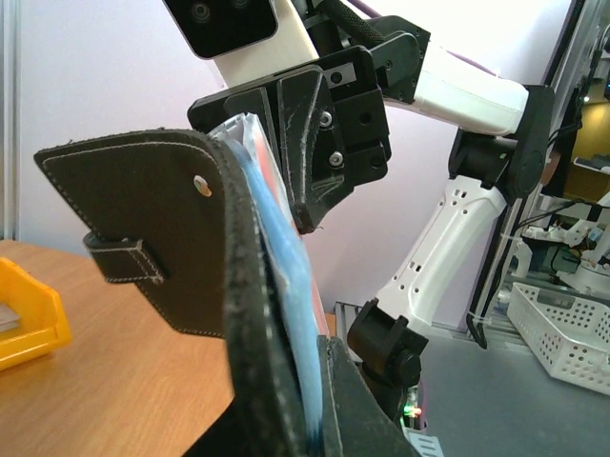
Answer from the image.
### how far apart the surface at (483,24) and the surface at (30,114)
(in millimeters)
867 mm

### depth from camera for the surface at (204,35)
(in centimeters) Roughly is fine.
16 cm

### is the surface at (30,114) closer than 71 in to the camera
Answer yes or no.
yes

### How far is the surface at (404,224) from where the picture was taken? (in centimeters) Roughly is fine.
74 cm

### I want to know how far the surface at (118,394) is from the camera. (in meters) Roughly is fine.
0.44 m

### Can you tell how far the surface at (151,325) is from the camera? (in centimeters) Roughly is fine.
59 cm

